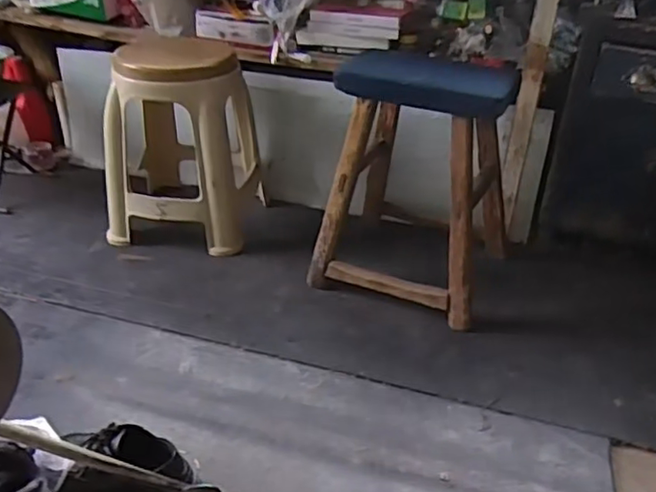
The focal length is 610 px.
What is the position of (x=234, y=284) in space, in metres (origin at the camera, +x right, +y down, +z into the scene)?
(-0.187, 0.078, 1.248)

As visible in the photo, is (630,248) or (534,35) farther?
(630,248)

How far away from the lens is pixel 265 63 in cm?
131.6

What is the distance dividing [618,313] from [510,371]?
0.333 m

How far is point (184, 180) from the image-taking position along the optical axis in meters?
1.481

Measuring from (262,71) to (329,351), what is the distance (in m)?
0.620

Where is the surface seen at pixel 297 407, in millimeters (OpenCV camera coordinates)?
(-49, 264, 1001)

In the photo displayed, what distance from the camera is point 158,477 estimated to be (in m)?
0.767

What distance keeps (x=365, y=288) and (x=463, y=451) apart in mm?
378

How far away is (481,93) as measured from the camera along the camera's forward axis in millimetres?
993

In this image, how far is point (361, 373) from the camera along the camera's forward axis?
1059 mm

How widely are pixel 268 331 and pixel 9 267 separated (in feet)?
1.713

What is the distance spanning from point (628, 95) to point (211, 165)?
82.3 cm

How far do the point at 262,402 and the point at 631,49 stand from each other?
91.7 cm

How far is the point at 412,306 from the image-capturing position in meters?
1.209

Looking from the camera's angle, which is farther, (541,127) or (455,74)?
(541,127)

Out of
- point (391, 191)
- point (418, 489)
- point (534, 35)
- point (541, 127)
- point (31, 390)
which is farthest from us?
point (391, 191)

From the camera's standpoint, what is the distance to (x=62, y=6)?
1.360 meters

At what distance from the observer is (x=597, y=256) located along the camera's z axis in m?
1.353

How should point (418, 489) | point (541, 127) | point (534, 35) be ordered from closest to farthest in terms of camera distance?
1. point (418, 489)
2. point (534, 35)
3. point (541, 127)

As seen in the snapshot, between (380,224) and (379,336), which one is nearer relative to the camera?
(379,336)

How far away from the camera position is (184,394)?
1.028m

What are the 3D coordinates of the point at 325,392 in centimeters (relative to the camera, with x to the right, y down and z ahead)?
(-0.3, 24.5, 102.3)
